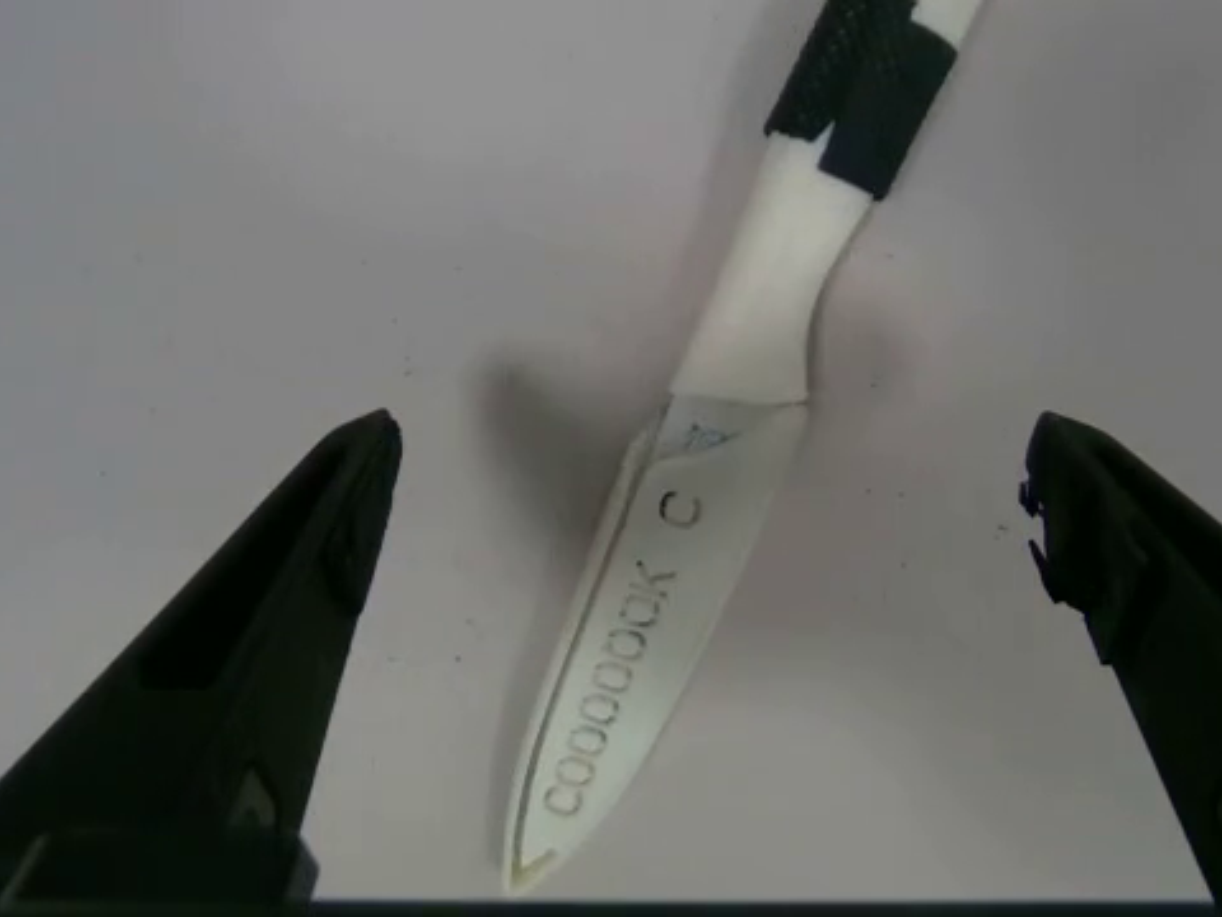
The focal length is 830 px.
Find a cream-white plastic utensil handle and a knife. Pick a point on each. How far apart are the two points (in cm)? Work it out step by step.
Cream-white plastic utensil handle: pixel (879, 52), depth ≈ 12.3 cm
Knife: pixel (709, 454), depth ≈ 13.9 cm
Gap across the image ≈ 6.5 cm
Depth gap = 13.9 − 12.3 = 1.6 cm
Total distance = √(gap across the image² + depth gap²) = √(6.5² + 1.6²) = 6.7 cm
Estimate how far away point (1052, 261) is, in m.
0.13
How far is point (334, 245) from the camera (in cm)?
13.4
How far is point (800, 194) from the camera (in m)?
0.13
